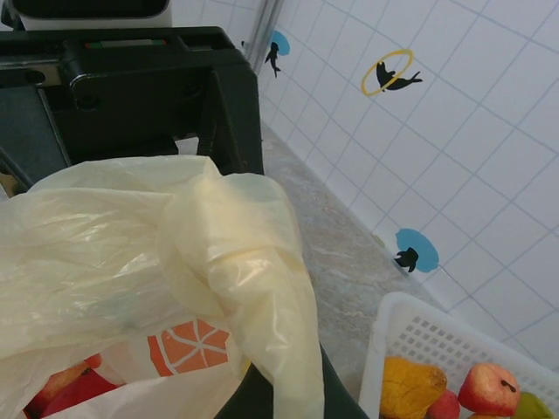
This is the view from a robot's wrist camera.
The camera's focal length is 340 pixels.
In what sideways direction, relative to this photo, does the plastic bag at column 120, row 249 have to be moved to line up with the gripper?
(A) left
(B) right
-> B
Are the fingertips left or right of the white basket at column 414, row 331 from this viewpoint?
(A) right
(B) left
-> B
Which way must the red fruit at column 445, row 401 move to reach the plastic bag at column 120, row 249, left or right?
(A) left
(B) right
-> A
